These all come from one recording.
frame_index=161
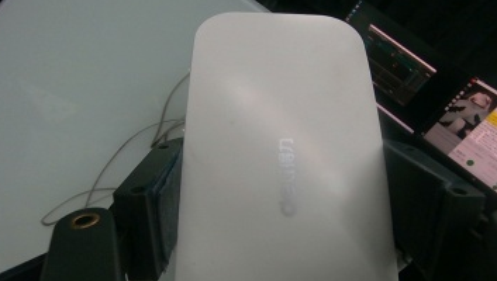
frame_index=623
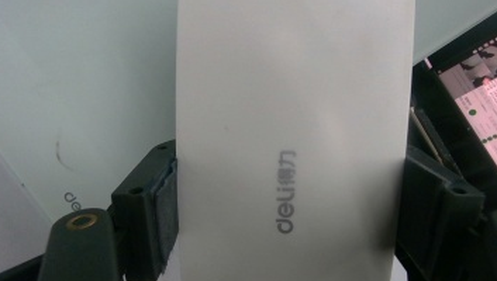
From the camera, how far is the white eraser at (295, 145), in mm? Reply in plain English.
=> From the lens, the white eraser at (295, 145) is about 86 millimeters away.
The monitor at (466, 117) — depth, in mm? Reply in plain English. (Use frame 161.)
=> The camera's distance to the monitor at (466, 117) comes out to 1357 millimeters.
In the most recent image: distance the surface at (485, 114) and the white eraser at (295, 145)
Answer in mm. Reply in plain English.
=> distance from the surface at (485, 114) to the white eraser at (295, 145) is roughly 1614 millimeters
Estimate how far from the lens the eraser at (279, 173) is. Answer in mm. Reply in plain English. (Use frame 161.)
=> The eraser at (279, 173) appears at a camera distance of 89 millimeters.
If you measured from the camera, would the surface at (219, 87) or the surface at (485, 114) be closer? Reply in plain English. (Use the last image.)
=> Weighing the surface at (219, 87) against the surface at (485, 114) for camera distance, the nearer is the surface at (219, 87).
